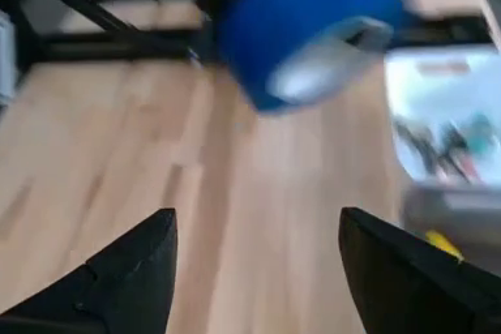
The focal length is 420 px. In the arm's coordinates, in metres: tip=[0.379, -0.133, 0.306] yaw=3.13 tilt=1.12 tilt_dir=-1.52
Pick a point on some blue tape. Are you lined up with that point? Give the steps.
Blue tape: at (311, 21)
Spot straight below the gripper: below the image
Gap right in the image: about 0.018 m
Gap up in the image: about 0.043 m
Image right, in the arm's axes = (cos(yaw), sin(yaw)) = (cos(3.13), sin(3.13)) = (-1.000, 0.012)
Image up, in the arm's axes = (-sin(yaw), cos(yaw)) = (-0.012, -1.000)
Move = gap right * image right + gap up * image up = 0.018 * (-1.000, 0.012) + 0.043 * (-0.012, -1.000) = (-0.019, -0.043) m
Goal = tip + move = (0.379, -0.133) + (-0.019, -0.043) = (0.360, -0.176) m
Distance to move = sqrt((-0.019)^2 + (-0.043)^2) = 0.047 m
Lined up (within 0.02 m)? 0.047 >= 0.02, so no
